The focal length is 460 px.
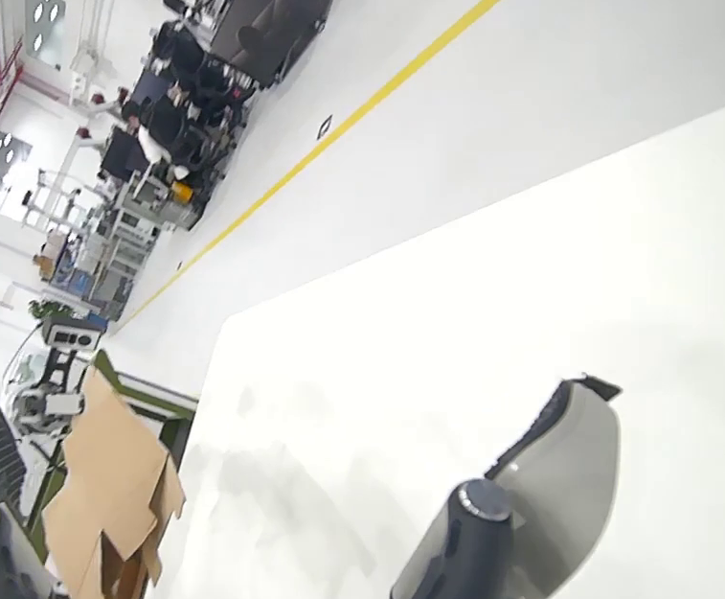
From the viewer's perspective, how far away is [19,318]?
464.1cm

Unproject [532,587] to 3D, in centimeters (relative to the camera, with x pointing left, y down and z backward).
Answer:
(-3.0, 4.9, -7.9)

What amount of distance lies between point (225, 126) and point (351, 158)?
159.5cm

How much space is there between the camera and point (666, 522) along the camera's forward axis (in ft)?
0.755

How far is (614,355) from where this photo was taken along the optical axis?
0.289m

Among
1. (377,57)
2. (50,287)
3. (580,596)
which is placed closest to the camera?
(580,596)

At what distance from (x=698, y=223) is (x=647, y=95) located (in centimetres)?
98.5

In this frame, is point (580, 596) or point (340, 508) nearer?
point (580, 596)

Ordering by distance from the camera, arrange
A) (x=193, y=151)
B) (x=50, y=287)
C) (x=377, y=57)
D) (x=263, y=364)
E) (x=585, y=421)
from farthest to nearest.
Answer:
(x=50, y=287) → (x=193, y=151) → (x=377, y=57) → (x=263, y=364) → (x=585, y=421)

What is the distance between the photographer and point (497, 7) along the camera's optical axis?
5.364 ft

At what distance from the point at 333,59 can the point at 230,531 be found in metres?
2.481

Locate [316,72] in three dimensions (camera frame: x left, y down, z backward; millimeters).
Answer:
(255, -1248, -2620)

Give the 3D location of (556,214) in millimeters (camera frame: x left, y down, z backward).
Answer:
(-137, -61, -368)

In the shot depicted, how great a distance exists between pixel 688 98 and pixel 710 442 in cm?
104.0

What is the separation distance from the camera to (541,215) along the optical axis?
0.380 meters

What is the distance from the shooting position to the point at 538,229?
37.7cm

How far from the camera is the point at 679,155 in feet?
1.026

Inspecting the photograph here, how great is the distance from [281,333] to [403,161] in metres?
1.146

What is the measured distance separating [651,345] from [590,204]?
115 millimetres

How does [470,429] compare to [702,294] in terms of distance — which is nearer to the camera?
[702,294]

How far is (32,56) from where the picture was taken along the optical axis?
482.8cm

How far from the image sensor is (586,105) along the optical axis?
3.948 ft

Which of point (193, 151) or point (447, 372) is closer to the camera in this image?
point (447, 372)
